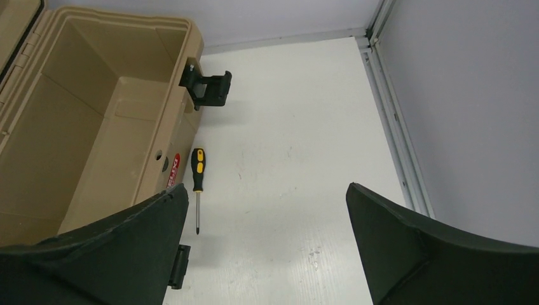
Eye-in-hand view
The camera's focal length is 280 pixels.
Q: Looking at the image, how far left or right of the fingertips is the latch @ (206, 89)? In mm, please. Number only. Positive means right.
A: -97
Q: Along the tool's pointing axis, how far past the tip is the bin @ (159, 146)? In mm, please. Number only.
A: 151
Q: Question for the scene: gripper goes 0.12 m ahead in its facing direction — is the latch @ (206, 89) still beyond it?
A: yes
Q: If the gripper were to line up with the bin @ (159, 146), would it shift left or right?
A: left
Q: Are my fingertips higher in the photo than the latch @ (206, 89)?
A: no
